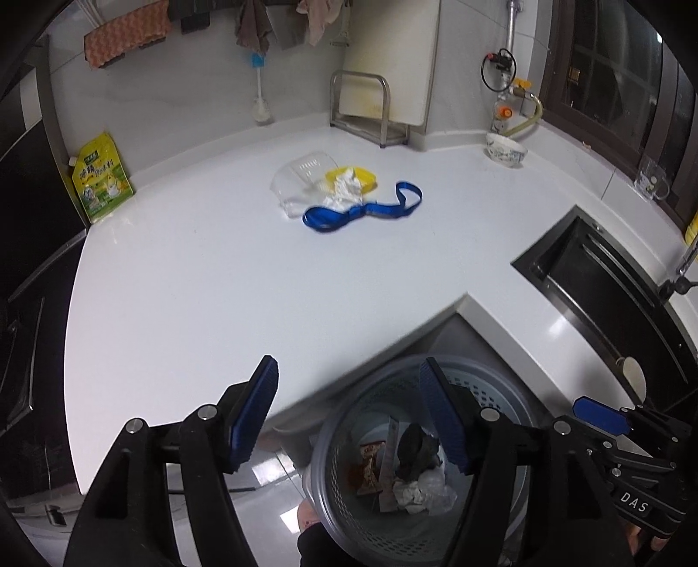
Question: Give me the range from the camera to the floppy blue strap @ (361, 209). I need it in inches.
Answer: About 13.3 in from the camera.

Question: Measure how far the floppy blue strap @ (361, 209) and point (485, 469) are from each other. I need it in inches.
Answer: Best guess: 12.9 in.

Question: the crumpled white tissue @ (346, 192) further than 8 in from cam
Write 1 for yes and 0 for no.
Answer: 1

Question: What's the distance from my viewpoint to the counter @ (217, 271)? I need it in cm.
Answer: 28.2 cm from the camera.

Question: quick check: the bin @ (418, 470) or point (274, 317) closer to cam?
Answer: Point (274, 317) is nearer the lens.

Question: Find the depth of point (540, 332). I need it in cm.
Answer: Maybe 24.2 cm.

